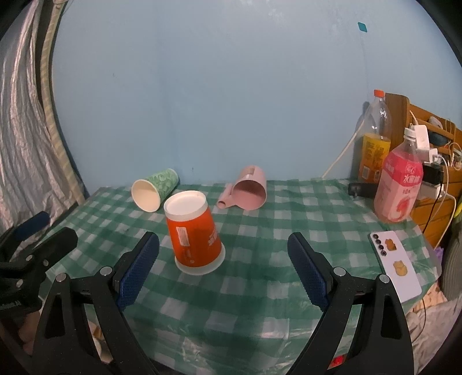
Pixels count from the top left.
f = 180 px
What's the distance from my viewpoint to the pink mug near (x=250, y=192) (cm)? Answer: Approx. 41.4 centimetres.
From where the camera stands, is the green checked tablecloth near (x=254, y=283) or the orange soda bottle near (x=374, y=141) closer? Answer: The green checked tablecloth.
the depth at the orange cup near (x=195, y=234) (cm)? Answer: Approx. 22.3 centimetres.
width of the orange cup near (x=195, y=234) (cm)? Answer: Approx. 6.8 centimetres.
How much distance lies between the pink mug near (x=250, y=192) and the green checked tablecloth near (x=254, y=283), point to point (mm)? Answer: Approx. 228 millimetres.
